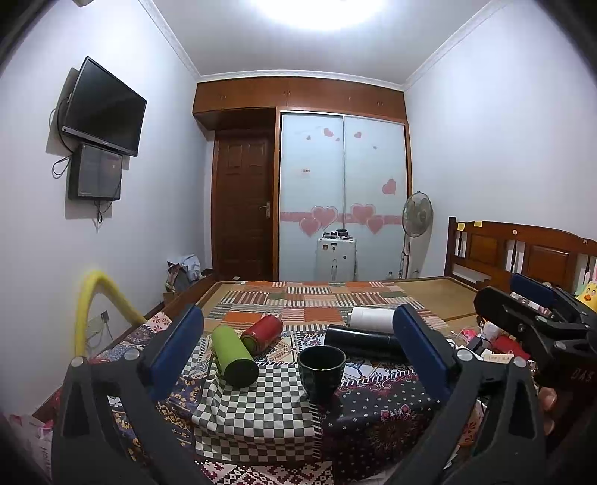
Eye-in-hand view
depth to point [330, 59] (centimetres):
188.0
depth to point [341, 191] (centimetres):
240.7
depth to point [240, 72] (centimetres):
210.9
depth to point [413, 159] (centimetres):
231.1
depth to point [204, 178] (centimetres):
287.7
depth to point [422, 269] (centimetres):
220.9
